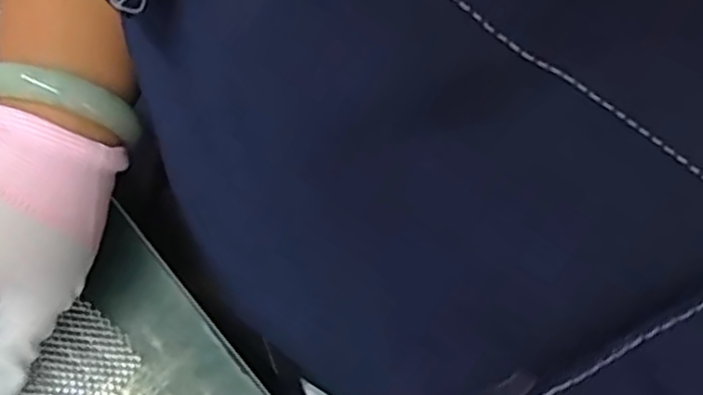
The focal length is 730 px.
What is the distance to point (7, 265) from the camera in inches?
11.07

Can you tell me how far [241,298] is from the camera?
37.0 cm

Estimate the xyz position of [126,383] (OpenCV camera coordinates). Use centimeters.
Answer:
(-10.6, 8.7, 32.5)

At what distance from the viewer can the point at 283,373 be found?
0.383 meters

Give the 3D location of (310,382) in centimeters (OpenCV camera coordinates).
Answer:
(-2.4, 10.2, 38.9)

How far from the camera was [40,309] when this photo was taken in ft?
0.964

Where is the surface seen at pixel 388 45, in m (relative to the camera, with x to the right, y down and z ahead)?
(0.007, -0.033, 0.166)

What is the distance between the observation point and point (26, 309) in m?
0.290

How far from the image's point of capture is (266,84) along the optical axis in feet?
0.649

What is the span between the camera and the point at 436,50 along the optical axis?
6.31 inches

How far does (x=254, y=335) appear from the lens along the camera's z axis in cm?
38.2

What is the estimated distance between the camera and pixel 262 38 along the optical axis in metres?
0.189
